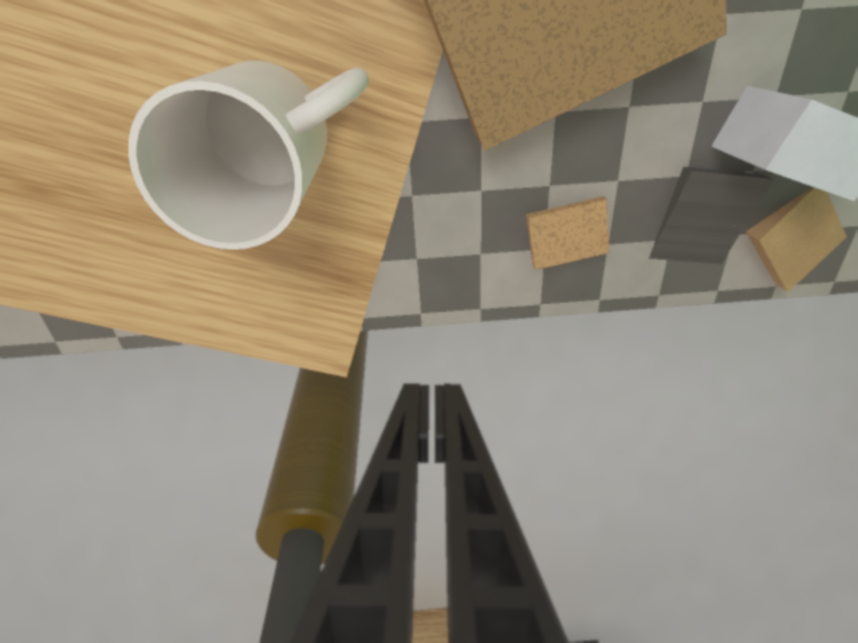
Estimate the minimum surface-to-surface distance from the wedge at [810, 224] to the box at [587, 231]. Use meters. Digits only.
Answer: 0.099
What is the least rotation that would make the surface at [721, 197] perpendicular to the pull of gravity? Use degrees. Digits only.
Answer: 10
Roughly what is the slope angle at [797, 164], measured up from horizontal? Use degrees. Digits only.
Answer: 0
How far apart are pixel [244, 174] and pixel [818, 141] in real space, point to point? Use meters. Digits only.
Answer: 0.320
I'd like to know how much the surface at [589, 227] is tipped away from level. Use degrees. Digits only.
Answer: 0
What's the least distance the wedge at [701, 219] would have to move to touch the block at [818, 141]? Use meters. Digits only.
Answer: 0.005
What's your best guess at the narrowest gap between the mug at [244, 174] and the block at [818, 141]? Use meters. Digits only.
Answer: 0.216
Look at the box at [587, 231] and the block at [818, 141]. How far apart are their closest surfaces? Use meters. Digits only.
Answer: 0.071
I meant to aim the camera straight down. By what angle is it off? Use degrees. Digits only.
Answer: 33
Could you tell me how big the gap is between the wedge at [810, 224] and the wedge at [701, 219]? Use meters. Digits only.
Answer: 0.007
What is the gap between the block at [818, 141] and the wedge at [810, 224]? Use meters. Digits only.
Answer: 0.019
